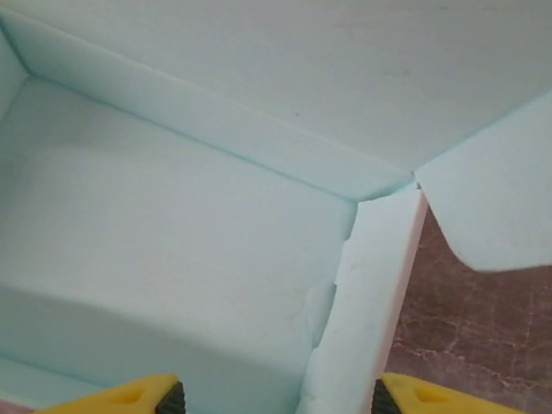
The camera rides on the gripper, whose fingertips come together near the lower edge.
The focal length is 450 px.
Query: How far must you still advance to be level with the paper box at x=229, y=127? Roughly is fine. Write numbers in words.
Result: ten centimetres
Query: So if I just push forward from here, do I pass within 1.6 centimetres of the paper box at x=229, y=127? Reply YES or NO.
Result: NO
